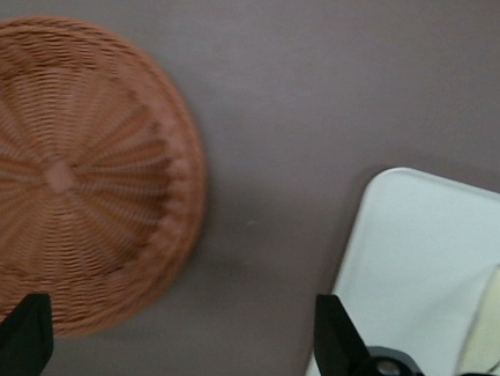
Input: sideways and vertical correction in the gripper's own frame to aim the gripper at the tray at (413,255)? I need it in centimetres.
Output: Go 21.0 cm to the right and 9.4 cm down.
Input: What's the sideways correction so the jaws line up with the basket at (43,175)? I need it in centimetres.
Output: It comes to 16.4 cm to the left.
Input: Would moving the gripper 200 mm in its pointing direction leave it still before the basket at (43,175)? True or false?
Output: true
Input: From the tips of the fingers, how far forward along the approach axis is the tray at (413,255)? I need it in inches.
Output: Roughly 10.8 in ahead of the tips.
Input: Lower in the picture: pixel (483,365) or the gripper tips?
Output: In the picture, pixel (483,365) appears lower than the gripper tips.
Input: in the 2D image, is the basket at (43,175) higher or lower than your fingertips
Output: The basket at (43,175) is higher in the 2D image.
